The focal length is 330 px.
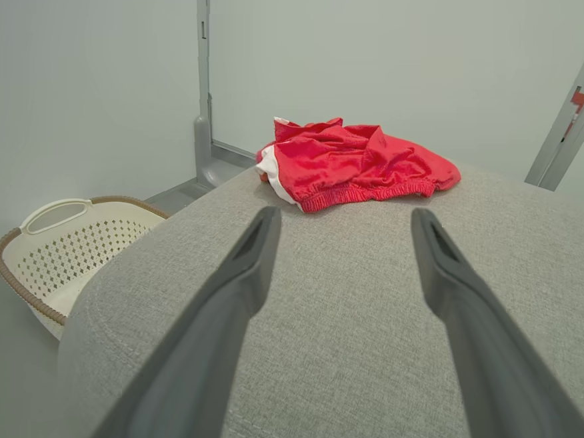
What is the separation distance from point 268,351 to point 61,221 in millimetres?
593

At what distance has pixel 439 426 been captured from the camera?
0.188 metres

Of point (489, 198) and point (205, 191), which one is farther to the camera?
point (205, 191)

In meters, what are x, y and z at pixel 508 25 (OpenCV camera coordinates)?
(0.453, -0.410, 0.601)

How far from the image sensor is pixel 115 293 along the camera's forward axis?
0.271m

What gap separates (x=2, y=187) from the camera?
0.557 m

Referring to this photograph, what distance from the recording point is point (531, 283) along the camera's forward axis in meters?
0.264

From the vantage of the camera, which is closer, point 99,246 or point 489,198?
point 489,198

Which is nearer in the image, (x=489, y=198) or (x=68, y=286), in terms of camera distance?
(x=489, y=198)

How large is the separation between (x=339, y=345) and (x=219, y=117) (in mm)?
1026

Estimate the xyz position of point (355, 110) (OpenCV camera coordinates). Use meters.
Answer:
(0.174, -0.299, 0.862)

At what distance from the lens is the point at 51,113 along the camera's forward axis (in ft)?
1.864

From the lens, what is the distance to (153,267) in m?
0.284

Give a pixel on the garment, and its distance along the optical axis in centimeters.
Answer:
(355, 165), 38.4 centimeters

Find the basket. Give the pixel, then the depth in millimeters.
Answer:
(76, 238), 678 millimeters

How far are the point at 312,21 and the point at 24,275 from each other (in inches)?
32.11

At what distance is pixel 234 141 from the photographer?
113.1cm

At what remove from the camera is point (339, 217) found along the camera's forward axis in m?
0.328

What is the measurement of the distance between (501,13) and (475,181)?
0.454 metres
